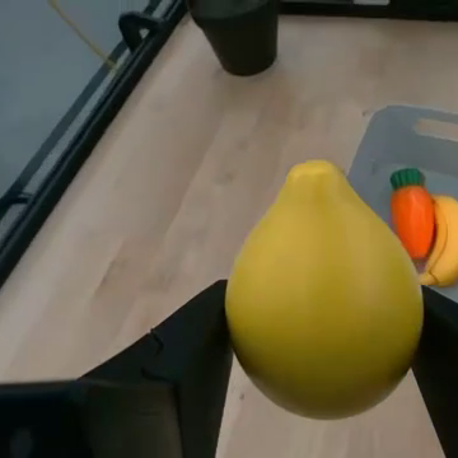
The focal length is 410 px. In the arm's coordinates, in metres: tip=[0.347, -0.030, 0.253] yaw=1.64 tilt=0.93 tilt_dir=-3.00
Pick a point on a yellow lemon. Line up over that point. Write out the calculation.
Yellow lemon: pixel (323, 293)
Where the gripper would land: (326, 304)
Offset right in the picture ≈ 0.000 m
Offset up in the picture ≈ -0.012 m (measured in the arm's xy plane; from this camera angle, the point appears above the landing spot)
Picture right, in the arm's axes = (cos(yaw), sin(yaw)) = (cos(1.64), sin(1.64)) = (-0.069, 0.998)
Picture up, in the arm's axes = (-sin(yaw), cos(yaw)) = (-0.998, -0.069)
Move = offset right × picture right + offset up × picture up = 0.000 × (-0.069, 0.998) + (-0.012) × (-0.998, -0.069) = (0.012, 0.001) m
New position = tip + move = (0.347, -0.030) + (0.012, 0.001) = (0.359, -0.029) m
Length of the move = √(0.012² + 0.001²) = 0.012 m
Lined up before the move (within 0.02 m)? 0.012 < 0.02, so yes
